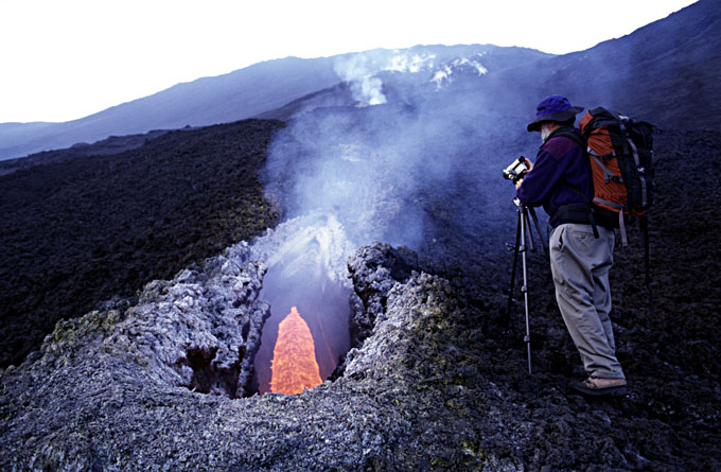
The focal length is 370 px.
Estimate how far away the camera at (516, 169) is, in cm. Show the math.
Endpoints: (505, 179), (526, 158)
Physical size ~ 24.9 cm
Size in pixels = sqrt((526 - 505)**2 + (179 - 158)**2) = 30 px
Depth = focal length * physical size / size in pixels = 370 * 24.9 / 30 = 307.1 cm
